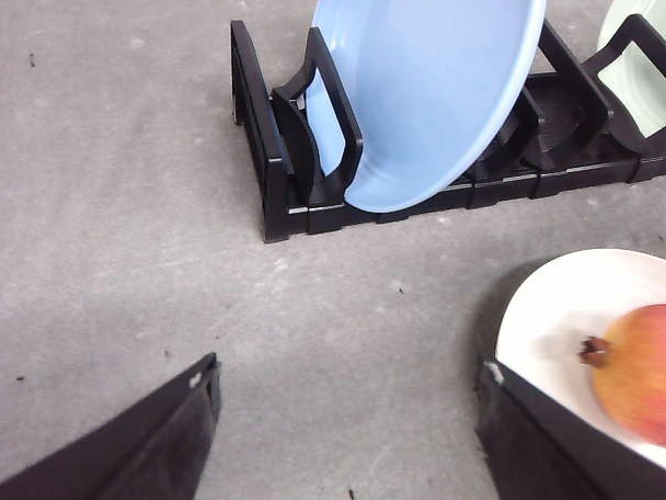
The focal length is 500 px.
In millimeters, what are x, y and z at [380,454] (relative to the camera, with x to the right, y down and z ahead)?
(26, 111, 272)

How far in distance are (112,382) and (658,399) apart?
0.283 m

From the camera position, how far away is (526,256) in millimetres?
356

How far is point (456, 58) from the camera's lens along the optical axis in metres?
0.274

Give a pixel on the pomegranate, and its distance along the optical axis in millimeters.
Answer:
(646, 371), 251 millimeters

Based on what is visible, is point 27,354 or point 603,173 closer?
point 27,354

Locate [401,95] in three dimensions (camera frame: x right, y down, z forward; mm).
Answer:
(45, -102, 327)

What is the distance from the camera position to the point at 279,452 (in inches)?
10.48

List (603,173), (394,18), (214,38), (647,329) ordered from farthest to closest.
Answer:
(214,38)
(603,173)
(394,18)
(647,329)

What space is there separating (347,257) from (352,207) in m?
0.033

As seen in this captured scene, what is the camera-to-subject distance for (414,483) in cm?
26.6

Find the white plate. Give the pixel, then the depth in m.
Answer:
(553, 325), 0.324 m

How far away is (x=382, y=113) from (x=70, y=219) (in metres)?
0.213

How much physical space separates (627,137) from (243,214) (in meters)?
0.311

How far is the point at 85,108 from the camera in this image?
0.372m

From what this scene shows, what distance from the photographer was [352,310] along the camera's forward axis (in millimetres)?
314

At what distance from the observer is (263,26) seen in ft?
1.476

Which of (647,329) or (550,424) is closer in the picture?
(550,424)

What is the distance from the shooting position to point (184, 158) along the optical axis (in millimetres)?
361
